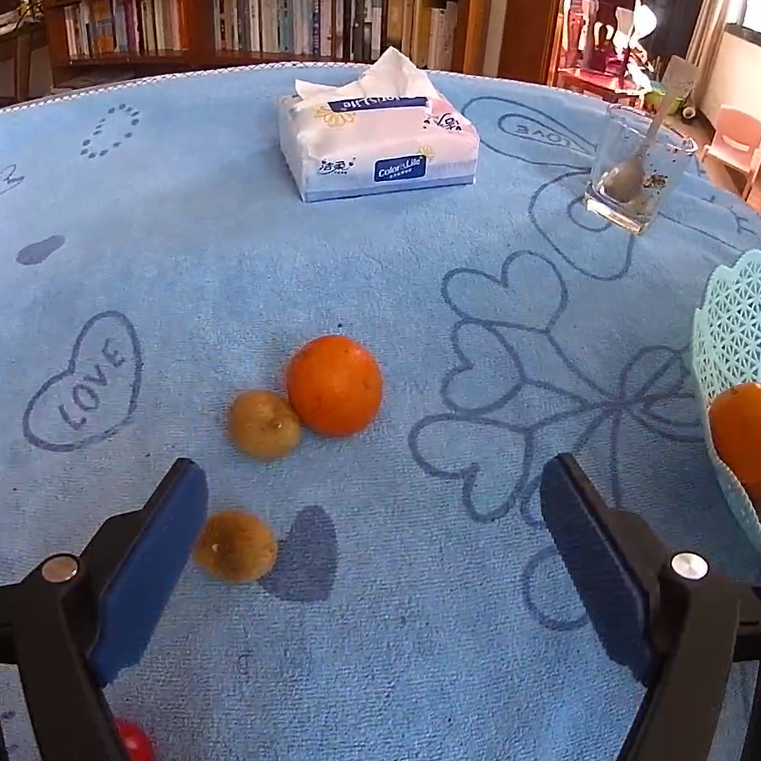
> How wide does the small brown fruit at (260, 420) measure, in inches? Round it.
Probably around 1 in.
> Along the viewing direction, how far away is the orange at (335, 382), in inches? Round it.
I'd estimate 7 in.
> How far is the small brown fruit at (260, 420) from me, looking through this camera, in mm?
Roughly 185 mm.
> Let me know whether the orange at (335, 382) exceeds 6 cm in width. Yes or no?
No.
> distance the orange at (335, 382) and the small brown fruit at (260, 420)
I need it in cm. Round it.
About 3 cm, straight-line.
